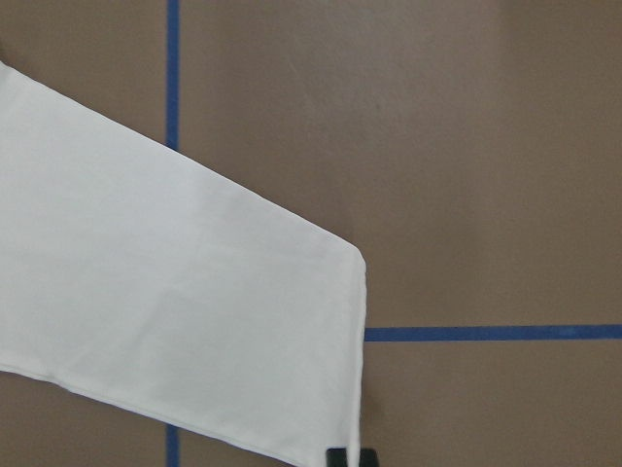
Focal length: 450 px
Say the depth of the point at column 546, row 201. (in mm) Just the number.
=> 319
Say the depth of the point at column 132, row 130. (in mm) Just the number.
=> 343
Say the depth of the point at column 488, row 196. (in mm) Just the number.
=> 322
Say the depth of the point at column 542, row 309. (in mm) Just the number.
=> 313
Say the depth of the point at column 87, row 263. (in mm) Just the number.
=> 337
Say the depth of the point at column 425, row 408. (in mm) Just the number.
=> 314
